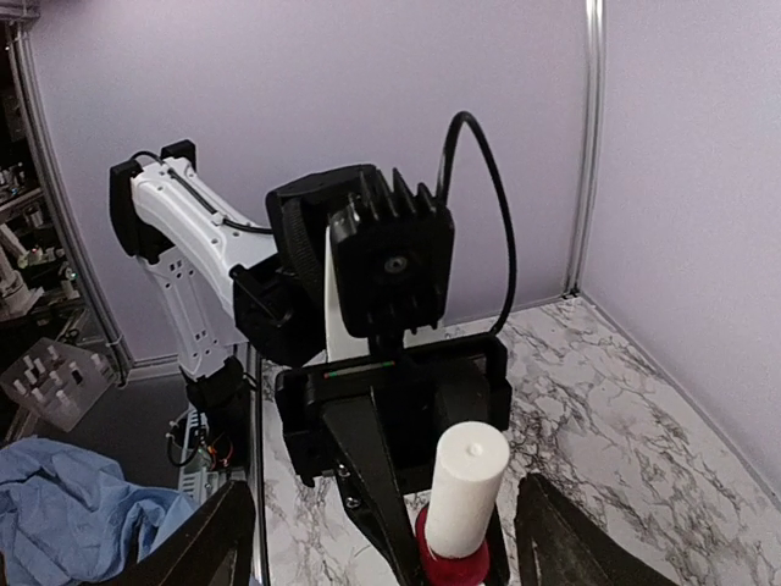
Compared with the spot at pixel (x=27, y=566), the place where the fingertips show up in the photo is higher.
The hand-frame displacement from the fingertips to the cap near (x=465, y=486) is 2 centimetres to the right, 2 centimetres up and 1 centimetre back.
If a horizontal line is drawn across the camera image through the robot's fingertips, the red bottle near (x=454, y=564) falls below it.
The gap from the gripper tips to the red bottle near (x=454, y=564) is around 3 centimetres.
